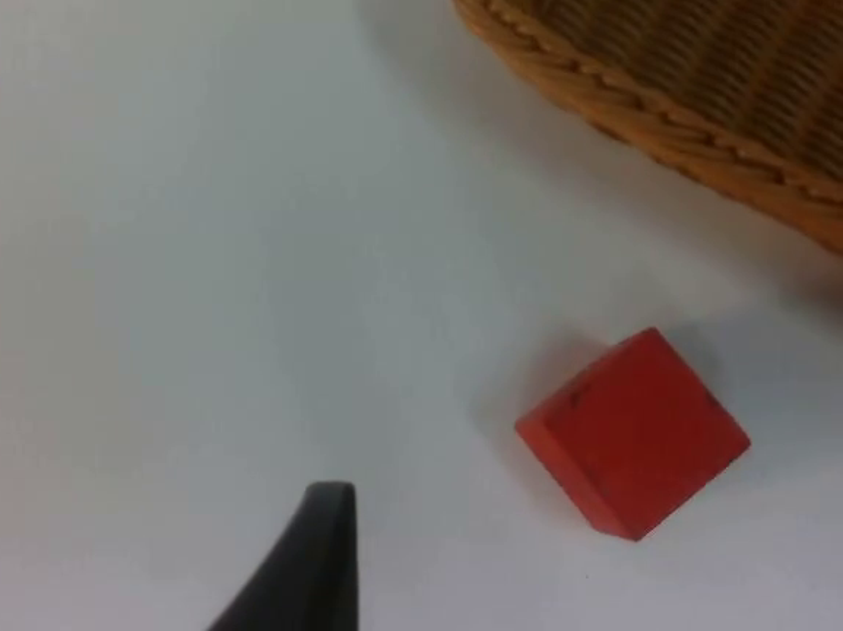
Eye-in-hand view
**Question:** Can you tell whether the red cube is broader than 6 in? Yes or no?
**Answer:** No

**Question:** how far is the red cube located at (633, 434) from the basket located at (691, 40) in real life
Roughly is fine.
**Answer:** 7 in

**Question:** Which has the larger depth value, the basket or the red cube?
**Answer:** The basket

